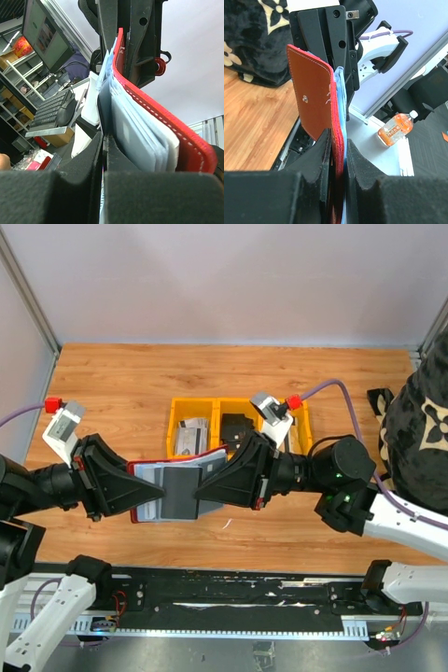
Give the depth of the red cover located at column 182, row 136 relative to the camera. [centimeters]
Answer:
I'd estimate 8.3 centimetres.
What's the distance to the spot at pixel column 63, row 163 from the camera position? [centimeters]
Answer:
Close to 356.5 centimetres.
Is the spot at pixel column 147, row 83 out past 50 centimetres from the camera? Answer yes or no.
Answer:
No
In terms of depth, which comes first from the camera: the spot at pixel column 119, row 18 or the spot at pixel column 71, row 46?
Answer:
The spot at pixel column 119, row 18 is nearer.
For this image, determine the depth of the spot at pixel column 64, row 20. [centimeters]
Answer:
I'd estimate 66.7 centimetres.
